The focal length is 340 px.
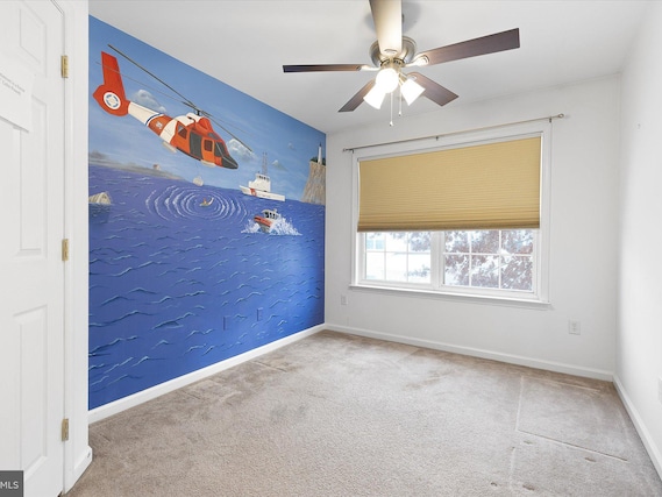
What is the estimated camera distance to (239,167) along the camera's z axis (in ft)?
10.7

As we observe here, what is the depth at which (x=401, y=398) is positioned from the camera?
2637 millimetres

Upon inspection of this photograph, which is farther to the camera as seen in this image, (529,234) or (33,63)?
(529,234)

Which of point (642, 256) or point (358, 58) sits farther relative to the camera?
point (358, 58)

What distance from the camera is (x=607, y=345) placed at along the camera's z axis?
309 cm

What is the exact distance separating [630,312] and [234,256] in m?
3.24

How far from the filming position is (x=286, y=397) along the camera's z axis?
8.48 ft

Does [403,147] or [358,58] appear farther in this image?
[403,147]

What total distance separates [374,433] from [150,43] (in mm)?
3191

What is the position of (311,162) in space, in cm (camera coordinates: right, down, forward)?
(-26, -110, 428)

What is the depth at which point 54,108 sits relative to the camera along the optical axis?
4.79 feet

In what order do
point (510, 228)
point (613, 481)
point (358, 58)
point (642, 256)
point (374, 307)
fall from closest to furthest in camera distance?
point (613, 481) < point (642, 256) < point (358, 58) < point (510, 228) < point (374, 307)

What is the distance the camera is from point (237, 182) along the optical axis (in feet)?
10.7

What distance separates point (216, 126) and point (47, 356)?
7.51 ft

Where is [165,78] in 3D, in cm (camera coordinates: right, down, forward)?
(-131, -135, 261)

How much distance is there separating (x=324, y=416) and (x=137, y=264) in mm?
1733

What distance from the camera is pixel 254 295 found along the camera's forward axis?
3.46 meters

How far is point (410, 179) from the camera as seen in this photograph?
13.2 ft

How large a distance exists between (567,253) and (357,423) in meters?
2.52

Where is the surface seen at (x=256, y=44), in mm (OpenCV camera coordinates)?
(-566, -1537, 2511)

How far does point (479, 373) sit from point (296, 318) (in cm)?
203

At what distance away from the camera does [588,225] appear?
316cm

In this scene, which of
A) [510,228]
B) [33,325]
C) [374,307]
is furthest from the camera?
[374,307]
